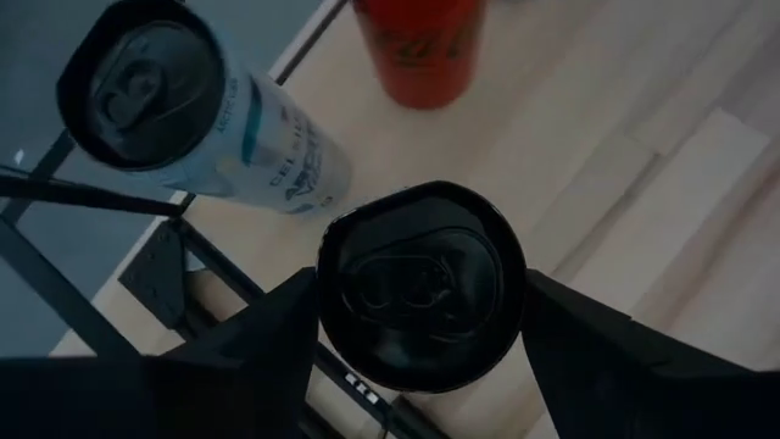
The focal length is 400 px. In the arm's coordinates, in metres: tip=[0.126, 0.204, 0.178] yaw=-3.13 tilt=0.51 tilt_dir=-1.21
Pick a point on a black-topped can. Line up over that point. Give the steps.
Black-topped can: at (423, 287)
Going straight down, the gripper lands at: (429, 291)
Offset right in the picture ≈ -0.001 m
Offset up in the picture ≈ 0.001 m
Picture right, in the arm's axes = (cos(yaw), sin(yaw)) = (cos(-3.13), sin(-3.13)) = (-1.000, -0.012)
Picture up, in the arm's axes = (-sin(yaw), cos(yaw)) = (0.012, -1.000)
Move = offset right * picture right + offset up * picture up = -0.001 * (-1.000, -0.012) + 0.001 * (0.012, -1.000) = (0.001, -0.001) m
Goal = tip + move = (0.126, 0.204) + (0.001, -0.001) = (0.127, 0.203) m
Length of the move = sqrt(0.001^2 + (-0.001)^2) = 0.001 m
Already lined up (within 0.02 m)? 0.001 < 0.02, so yes
